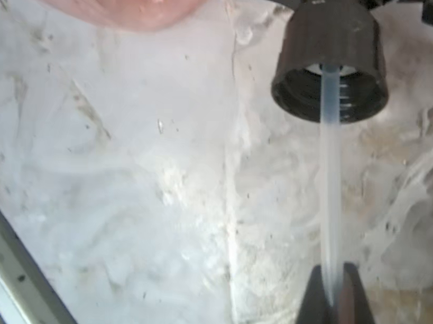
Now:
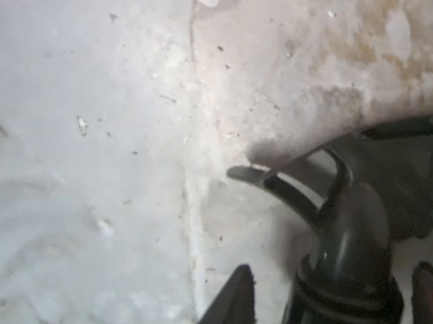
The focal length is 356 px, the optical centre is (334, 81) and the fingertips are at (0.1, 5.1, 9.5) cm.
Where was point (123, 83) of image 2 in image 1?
[189, 96]
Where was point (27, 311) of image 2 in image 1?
[102, 275]
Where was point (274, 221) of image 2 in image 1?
[284, 178]
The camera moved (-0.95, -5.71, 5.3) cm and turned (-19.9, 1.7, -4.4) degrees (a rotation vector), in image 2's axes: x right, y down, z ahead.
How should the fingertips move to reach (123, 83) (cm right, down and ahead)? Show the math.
Same point in image 1: (189, 96)
Lens distortion: small
Corrected for the turn = (189, 96) rotated by (19.9, -1.7, 4.4) degrees = (172, -44)
Shift in y = -44 − 83 = -127 px
Pixels from centre = -44 − 81 = -125 px
Depth = (focal length × move down − pixels from centre × move ahead) / shift = (356 × (-5.71) − (-125) × 5.3) / (-127) = (-2032.76 − (-662.5)) / (-127) = -1370.26 / (-127) = 10.8 cm
Right of the camera = (x − centre x) × depth / focal length = (123 − 334) × 10.8 / 356 = -6.4 cm
Down from the camera = (y − centre y) × depth / focal length = (83 − 81) × 10.8 / 356 = 0.1 cm
Offset = (right, down, depth) − fingertips = (-6.4, 0.1, 10.8) − (0.1, 5.1, 9.5) = (-6.5, -5.0, 1.3) cm
Is that point where the fingertips would close? no
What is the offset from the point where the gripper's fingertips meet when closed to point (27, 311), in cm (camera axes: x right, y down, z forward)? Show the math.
Same point in image 1: (102, 275)
Lens distortion: small
Corrected for the turn = (102, 275) rotated by (19.9, -1.7, 4.4) degrees = (104, 121)
Shift in y = 121 − 311 = -190 px
Pixels from centre = 121 − 81 = 40 px
Depth = (focal length × move down − pixels from centre × move ahead) / shift = (356 × (-5.71) − 40 × 5.3) / (-190) = (-2032.76 − 212) / (-190) = -2244.76 / (-190) = 11.8 cm
Right of the camera ≈ -10.2 cm
Down from the camera ≈ 7.2 cm
Offset = (right, down, depth) − fingertips = (-10.2, 7.2, 11.8) − (0.1, 5.1, 9.5) = (-10.3, 2.1, 2.3) cm
Is that point where the fingertips would close? no
